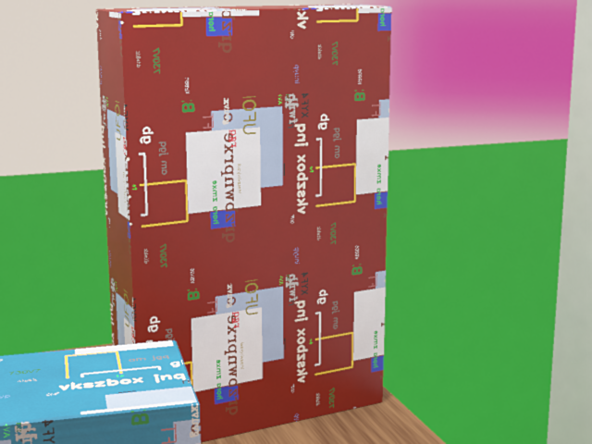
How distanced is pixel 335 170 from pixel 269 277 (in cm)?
8.3

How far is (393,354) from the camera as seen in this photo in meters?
2.585

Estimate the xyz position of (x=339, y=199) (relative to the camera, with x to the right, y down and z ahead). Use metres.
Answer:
(0.029, -0.015, 0.662)

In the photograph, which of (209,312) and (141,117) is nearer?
(141,117)

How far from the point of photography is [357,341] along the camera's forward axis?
694 mm

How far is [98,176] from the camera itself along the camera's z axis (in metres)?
4.833

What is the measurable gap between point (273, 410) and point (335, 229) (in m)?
0.131

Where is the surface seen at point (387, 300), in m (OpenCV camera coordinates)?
(0.279, 0.239, 3.014)

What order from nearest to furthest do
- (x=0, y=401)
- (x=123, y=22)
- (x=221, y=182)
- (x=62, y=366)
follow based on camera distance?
(x=0, y=401) < (x=62, y=366) < (x=123, y=22) < (x=221, y=182)

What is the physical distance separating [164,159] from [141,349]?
21.8 cm

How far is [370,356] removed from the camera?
70.2 centimetres

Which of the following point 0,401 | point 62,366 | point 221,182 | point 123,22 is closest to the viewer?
point 0,401

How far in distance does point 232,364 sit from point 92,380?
0.287m

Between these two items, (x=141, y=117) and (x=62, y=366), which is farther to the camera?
(x=141, y=117)

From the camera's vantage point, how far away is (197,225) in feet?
2.032

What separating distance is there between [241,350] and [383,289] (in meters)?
0.112

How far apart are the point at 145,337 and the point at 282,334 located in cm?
9.7

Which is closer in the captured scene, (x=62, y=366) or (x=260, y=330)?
(x=62, y=366)

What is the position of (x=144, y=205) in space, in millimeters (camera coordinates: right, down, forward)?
(-92, -10, 601)

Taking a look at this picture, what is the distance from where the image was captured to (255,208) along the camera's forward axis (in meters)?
0.635

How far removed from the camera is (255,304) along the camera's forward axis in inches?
25.63

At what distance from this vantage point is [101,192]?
447.1 cm

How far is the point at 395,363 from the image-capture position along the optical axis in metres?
2.531
